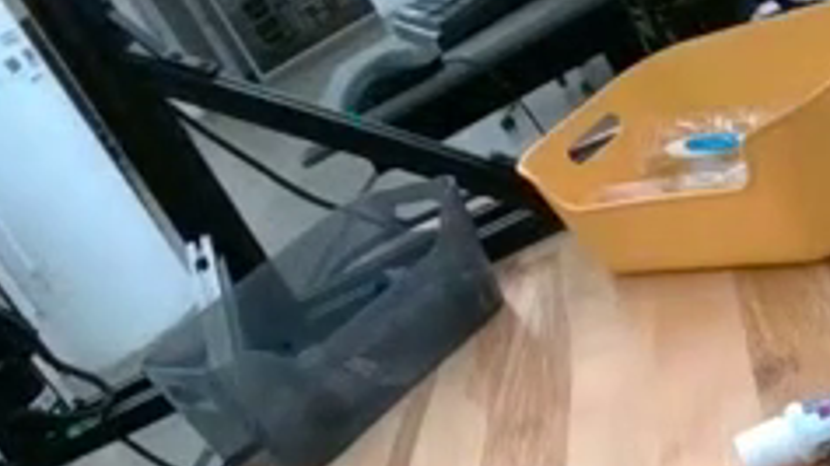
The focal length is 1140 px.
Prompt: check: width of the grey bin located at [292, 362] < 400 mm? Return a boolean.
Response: True

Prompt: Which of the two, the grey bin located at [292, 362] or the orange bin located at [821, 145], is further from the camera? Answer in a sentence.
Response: Of the two, the grey bin located at [292, 362] and the orange bin located at [821, 145], the farther is the grey bin.

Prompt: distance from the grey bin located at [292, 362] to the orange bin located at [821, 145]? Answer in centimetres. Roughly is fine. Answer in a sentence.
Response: The direct distance between the grey bin located at [292, 362] and the orange bin located at [821, 145] works out to 30 cm.

